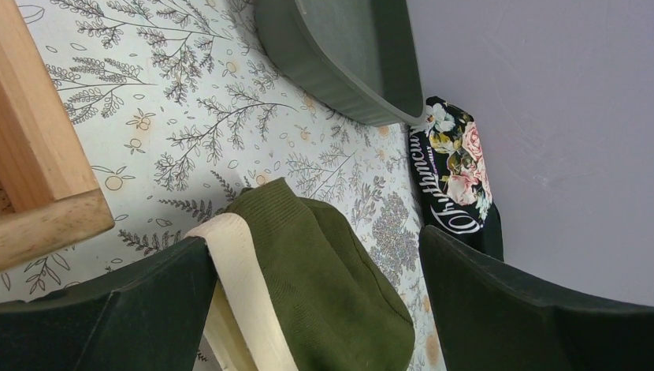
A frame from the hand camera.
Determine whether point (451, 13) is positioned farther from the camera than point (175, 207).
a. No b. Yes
b.
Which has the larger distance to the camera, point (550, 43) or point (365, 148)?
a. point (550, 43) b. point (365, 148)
a.
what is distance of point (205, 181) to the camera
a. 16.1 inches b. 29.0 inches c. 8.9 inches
c.
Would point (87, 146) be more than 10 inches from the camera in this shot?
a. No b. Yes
a.
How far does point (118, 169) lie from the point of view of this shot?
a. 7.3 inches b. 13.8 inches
a.
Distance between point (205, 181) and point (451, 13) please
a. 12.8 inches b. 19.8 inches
b.
